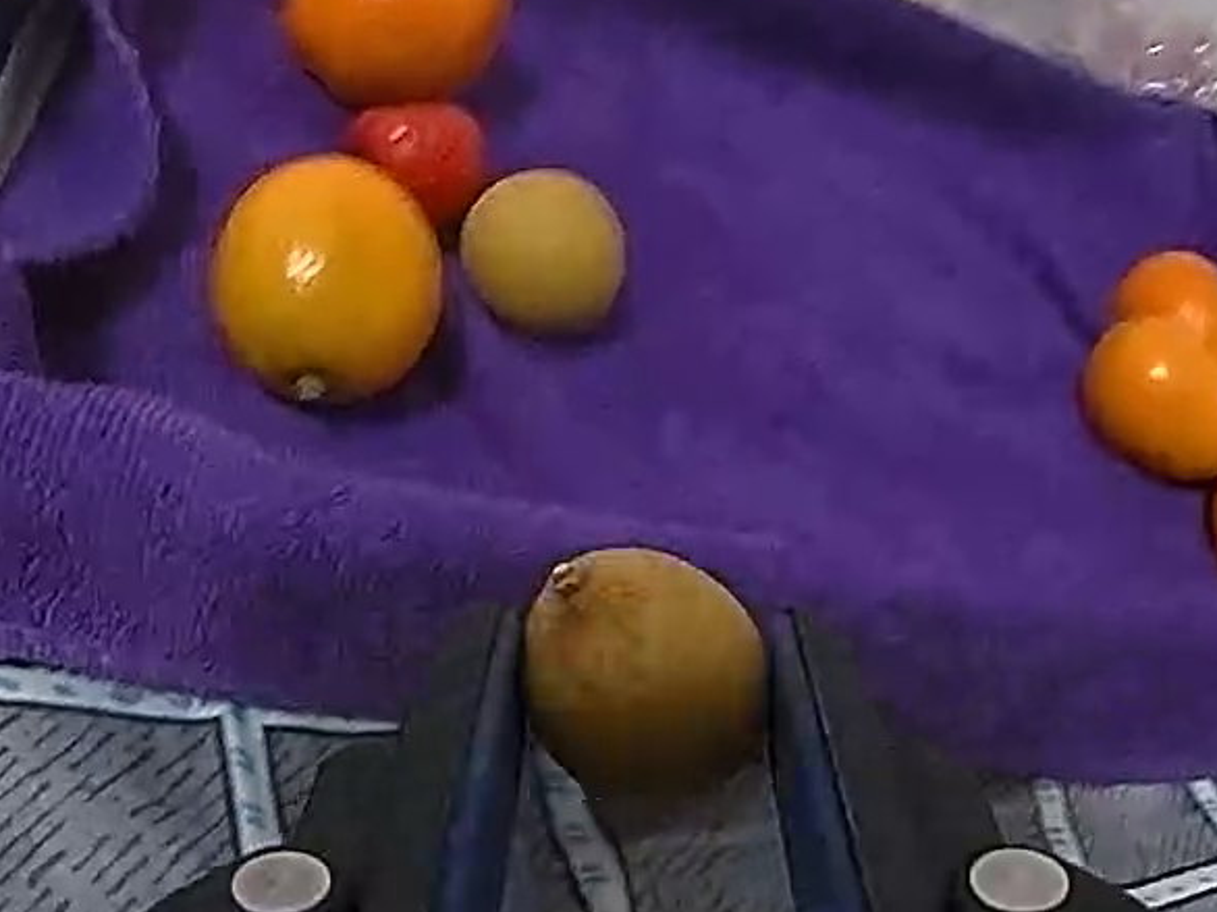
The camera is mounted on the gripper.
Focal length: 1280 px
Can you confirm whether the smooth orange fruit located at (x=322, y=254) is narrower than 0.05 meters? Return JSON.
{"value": true}

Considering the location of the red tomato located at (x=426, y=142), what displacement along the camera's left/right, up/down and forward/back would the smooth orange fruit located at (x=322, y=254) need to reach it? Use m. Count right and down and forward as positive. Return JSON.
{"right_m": 0.007, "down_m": -0.020, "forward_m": 0.041}

